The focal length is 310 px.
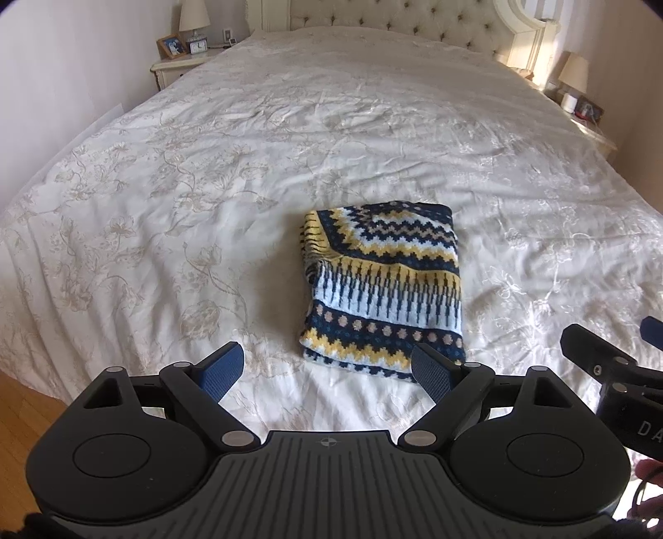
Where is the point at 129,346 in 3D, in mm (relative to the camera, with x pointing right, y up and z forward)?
(-240, -83, 305)

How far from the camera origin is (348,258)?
1.252 ft

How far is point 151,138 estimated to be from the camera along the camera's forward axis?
57.4cm

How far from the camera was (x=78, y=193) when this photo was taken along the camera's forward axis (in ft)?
1.457

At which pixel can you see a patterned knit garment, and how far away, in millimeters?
[383, 285], 361 millimeters

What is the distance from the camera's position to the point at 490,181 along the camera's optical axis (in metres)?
0.553

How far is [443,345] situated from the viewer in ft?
1.056

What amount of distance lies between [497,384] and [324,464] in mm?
62

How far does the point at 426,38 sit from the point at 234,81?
1.086m

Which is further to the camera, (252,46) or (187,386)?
(252,46)

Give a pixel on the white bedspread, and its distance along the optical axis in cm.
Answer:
[206, 187], 49.7 cm

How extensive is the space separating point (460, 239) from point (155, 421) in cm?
47.3

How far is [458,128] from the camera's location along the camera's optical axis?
0.696 meters

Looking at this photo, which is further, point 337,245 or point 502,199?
point 502,199

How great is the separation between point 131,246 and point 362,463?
464 millimetres

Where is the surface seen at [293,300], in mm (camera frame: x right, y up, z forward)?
(-46, -29, 377)

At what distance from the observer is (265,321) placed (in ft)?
1.168

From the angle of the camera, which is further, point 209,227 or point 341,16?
point 341,16

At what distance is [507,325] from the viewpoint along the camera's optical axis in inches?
14.20
